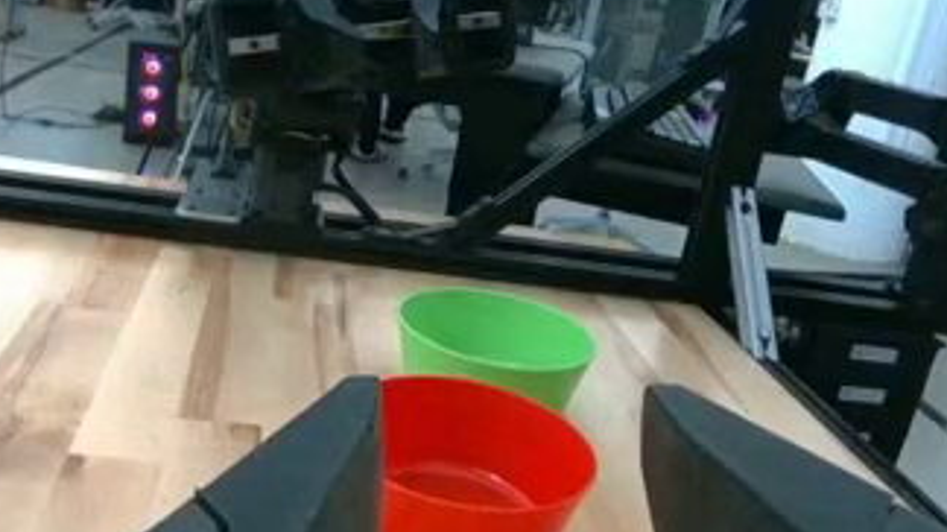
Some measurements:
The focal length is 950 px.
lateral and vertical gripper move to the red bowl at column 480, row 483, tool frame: right by 0.5 inches, then down by 7.1 inches
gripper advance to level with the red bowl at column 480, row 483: 10.2 inches
